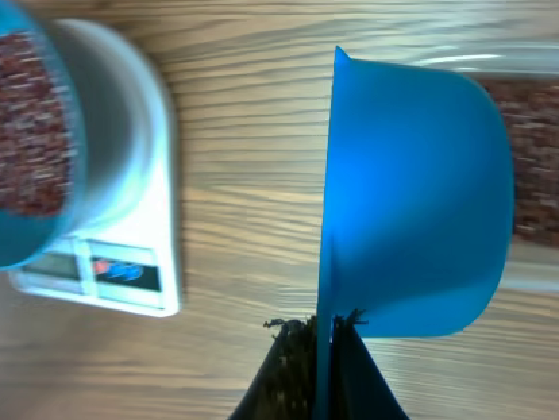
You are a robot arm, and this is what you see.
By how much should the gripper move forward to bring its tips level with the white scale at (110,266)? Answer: 8.3 in
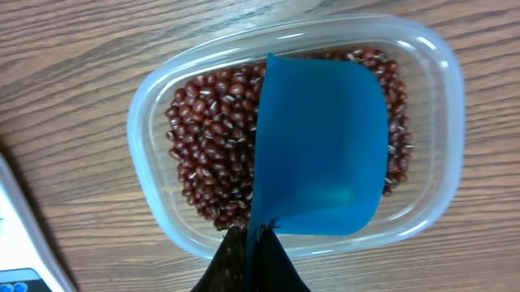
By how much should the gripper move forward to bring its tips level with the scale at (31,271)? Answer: 3.5 in
